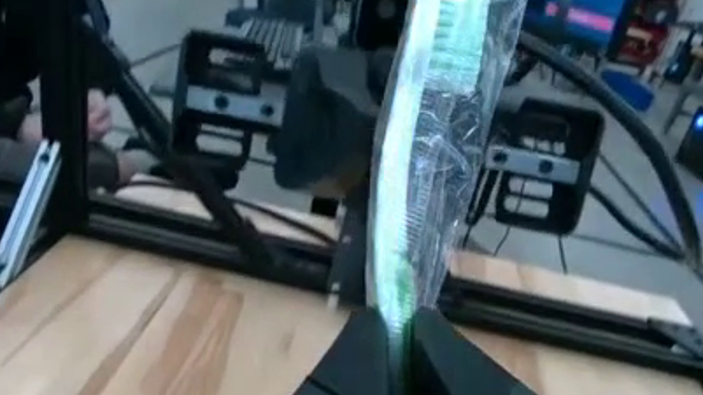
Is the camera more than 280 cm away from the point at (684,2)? yes
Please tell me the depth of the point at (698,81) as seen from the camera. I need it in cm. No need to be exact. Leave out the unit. 548
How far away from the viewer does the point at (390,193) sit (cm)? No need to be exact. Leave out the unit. 11
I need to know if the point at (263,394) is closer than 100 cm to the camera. yes
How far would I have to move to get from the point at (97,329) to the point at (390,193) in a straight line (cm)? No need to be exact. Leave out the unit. 48
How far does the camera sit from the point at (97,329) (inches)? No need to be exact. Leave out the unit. 20
